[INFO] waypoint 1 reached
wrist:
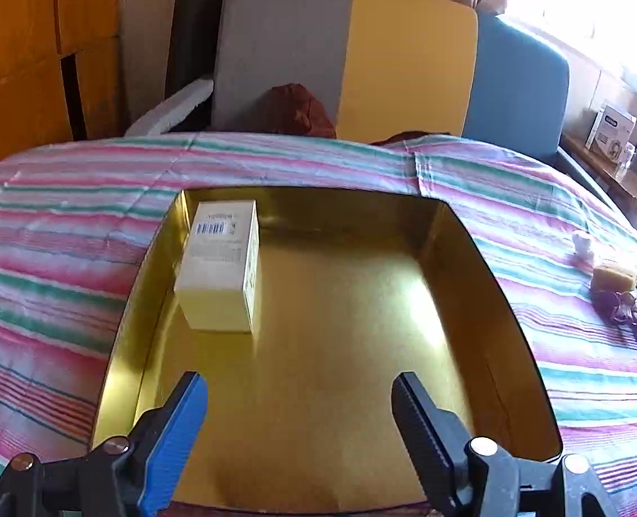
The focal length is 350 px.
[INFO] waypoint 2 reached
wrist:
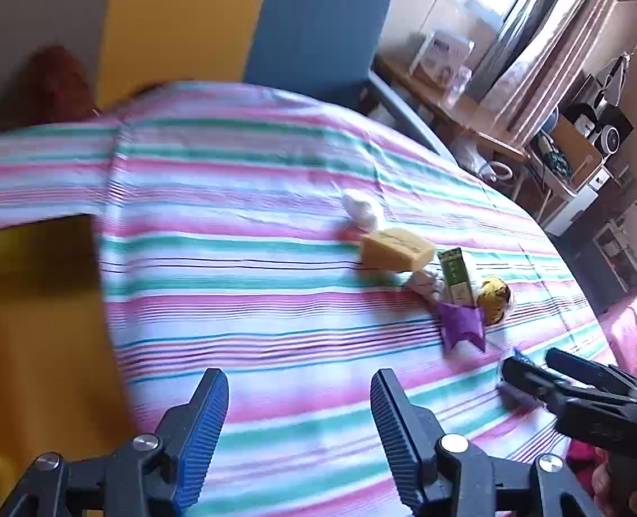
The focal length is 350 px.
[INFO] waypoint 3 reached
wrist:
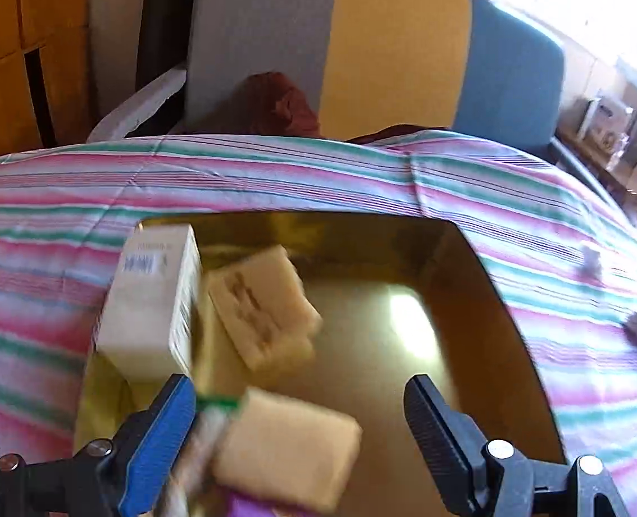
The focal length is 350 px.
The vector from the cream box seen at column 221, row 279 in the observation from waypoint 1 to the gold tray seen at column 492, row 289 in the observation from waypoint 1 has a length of 20.6 centimeters.
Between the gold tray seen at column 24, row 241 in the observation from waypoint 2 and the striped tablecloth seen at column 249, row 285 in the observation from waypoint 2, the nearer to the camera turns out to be the gold tray.
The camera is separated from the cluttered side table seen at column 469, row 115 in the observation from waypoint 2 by 106.3 centimeters.
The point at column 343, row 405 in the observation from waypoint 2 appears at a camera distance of 25.3 centimeters.
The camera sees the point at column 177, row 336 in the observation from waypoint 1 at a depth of 24.2 centimeters.
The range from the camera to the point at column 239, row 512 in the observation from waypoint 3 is 12.6 centimeters.
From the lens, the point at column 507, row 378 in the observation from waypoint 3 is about 20.5 centimeters away.
